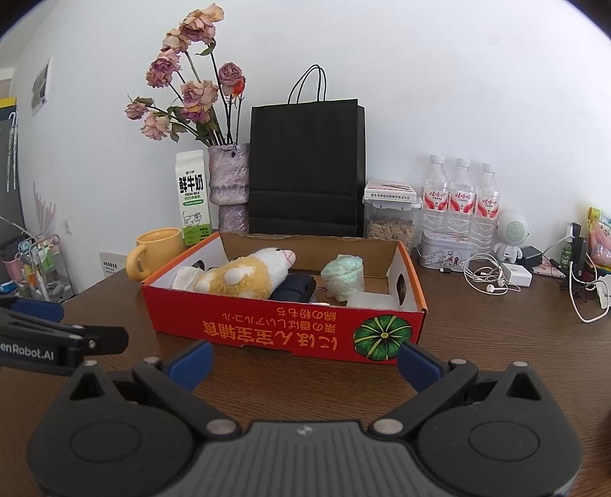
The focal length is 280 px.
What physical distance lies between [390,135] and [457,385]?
0.644 metres

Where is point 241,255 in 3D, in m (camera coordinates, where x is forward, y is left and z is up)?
(0.526, 0.121, 0.039)

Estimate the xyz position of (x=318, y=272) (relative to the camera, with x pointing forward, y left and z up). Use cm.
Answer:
(50.6, -2.2, 0.6)

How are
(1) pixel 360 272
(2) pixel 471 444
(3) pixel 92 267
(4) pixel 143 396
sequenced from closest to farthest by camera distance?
1. (2) pixel 471 444
2. (4) pixel 143 396
3. (1) pixel 360 272
4. (3) pixel 92 267

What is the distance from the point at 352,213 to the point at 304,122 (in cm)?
22.2

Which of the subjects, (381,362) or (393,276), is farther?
(393,276)

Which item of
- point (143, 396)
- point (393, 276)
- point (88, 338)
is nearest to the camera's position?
point (143, 396)

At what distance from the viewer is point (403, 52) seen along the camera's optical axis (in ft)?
1.584

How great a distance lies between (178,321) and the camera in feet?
1.056

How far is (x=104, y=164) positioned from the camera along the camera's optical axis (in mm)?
933

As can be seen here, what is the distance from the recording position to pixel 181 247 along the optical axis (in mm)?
518

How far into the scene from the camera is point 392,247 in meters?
0.464

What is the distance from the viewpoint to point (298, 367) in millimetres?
294

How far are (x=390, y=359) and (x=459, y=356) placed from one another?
94 millimetres

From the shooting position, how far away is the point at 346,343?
0.287m

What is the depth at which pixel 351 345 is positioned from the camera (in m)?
0.287

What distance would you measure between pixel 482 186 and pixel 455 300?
30.1 cm

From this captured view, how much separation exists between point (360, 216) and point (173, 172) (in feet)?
2.108

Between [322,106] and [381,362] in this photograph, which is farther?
[322,106]

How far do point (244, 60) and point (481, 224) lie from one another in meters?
0.742

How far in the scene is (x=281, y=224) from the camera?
0.643m

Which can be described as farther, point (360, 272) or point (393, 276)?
point (393, 276)

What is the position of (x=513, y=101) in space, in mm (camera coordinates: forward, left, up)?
(436, -489, 410)
